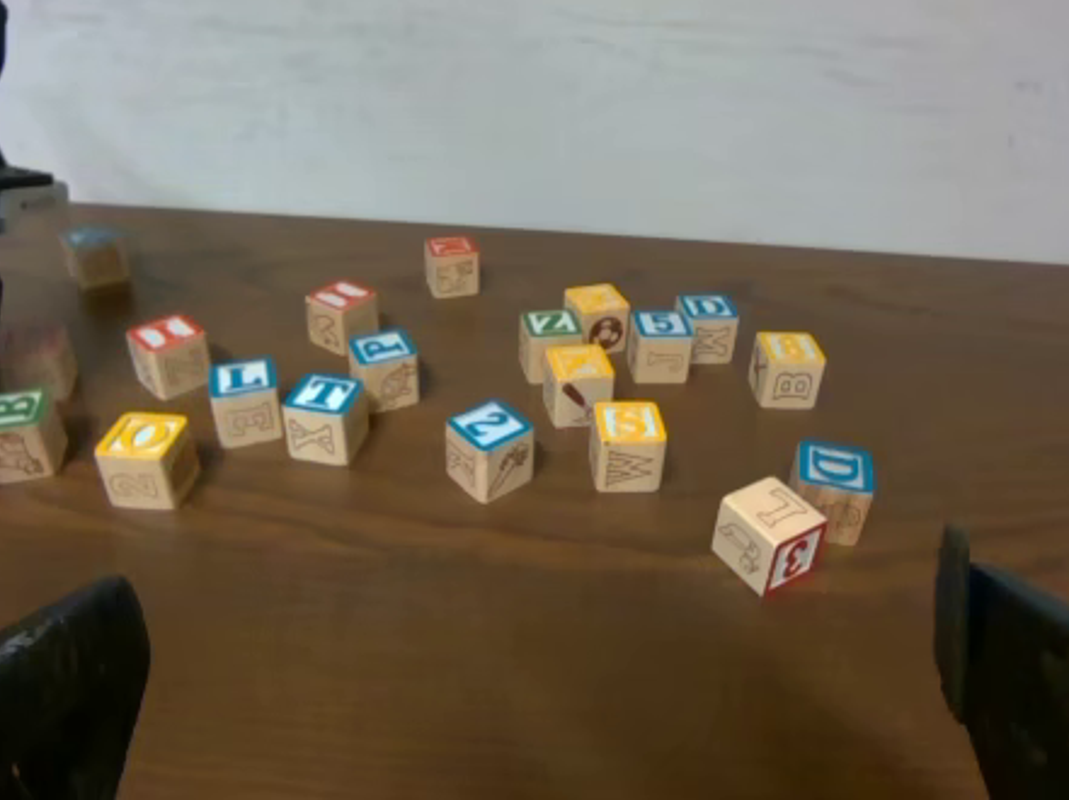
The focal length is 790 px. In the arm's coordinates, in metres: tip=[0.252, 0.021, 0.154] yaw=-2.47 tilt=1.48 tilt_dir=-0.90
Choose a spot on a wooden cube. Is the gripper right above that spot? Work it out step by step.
Wooden cube: at (767, 544)
Spot straight below the gripper: below the picture
Offset right in the picture ≈ 0.089 m
Offset up in the picture ≈ 0.163 m
Picture right, in the arm's axes = (cos(yaw), sin(yaw)) = (cos(-2.47), sin(-2.47)) = (-0.783, -0.622)
Picture up, in the arm's axes = (-sin(yaw), cos(yaw)) = (0.622, -0.783)
Move = offset right × picture right + offset up × picture up = 0.089 × (-0.783, -0.622) + 0.163 × (0.622, -0.783) = (0.032, -0.183) m
New position = tip + move = (0.252, 0.021) + (0.032, -0.183) = (0.284, -0.162) m
Distance to move = √(0.032² + (-0.183)²) = 0.186 m
Lined up (within 0.02 m)? 0.186 ≥ 0.02, so no
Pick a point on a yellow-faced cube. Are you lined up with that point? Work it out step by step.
Yellow-faced cube: at (789, 362)
Spot straight below the gripper: below the picture
Offset right in the picture ≈ 0.129 m
Offset up in the picture ≈ 0.288 m
Picture right, in the arm's axes = (cos(yaw), sin(yaw)) = (cos(-2.47), sin(-2.47)) = (-0.783, -0.622)
Picture up, in the arm's axes = (-sin(yaw), cos(yaw)) = (0.622, -0.783)
Move = offset right × picture right + offset up × picture up = 0.129 × (-0.783, -0.622) + 0.288 × (0.622, -0.783) = (0.078, -0.306) m
New position = tip + move = (0.252, 0.021) + (0.078, -0.306) = (0.330, -0.285) m
Distance to move = √(0.078² + (-0.306)²) = 0.316 m
Lined up (within 0.02 m)? 0.316 ≥ 0.02, so no
